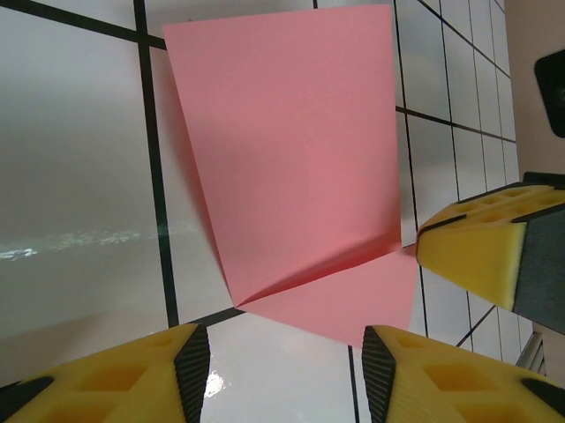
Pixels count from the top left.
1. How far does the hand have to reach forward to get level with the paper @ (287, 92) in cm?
7.1 centimeters.
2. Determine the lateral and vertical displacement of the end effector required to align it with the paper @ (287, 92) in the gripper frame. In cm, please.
Right 0.1 centimeters, up 5.4 centimeters.
